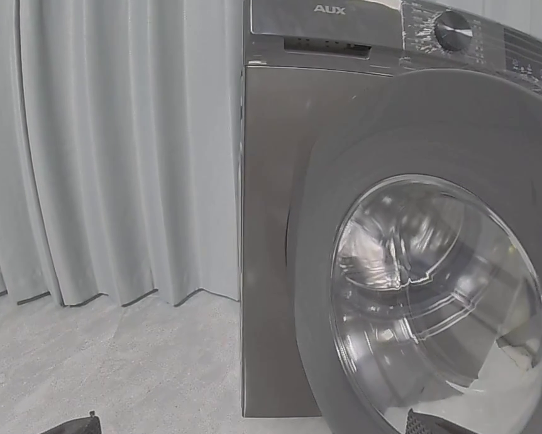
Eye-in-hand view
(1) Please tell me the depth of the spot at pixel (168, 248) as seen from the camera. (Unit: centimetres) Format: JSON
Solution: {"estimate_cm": 101}
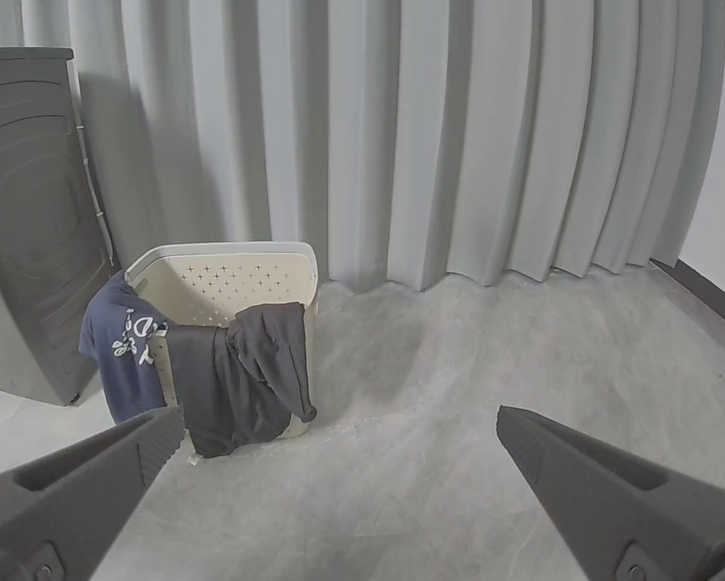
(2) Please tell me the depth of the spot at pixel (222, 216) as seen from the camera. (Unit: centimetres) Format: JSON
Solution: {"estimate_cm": 99}
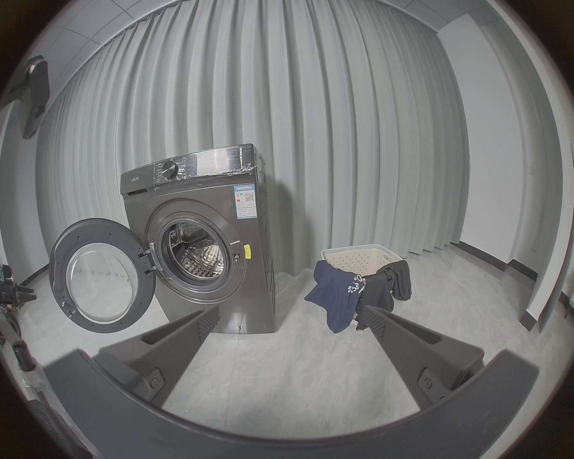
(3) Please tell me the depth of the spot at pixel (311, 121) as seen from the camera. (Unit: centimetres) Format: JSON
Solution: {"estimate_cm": 92}
